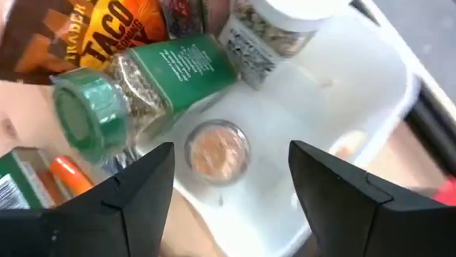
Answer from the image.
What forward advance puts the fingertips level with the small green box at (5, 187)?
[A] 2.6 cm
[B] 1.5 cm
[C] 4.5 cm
[C] 4.5 cm
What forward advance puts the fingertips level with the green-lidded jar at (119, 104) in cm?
0.6 cm
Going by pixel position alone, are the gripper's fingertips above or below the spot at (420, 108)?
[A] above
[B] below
[B] below
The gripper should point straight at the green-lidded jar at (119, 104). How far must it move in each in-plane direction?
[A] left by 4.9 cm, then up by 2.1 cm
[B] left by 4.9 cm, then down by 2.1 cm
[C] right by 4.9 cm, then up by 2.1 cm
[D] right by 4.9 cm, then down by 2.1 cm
[A] left by 4.9 cm, then up by 2.1 cm
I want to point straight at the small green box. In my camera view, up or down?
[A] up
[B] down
[B] down
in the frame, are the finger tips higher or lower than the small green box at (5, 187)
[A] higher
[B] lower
[A] higher
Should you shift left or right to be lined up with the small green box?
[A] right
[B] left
[B] left
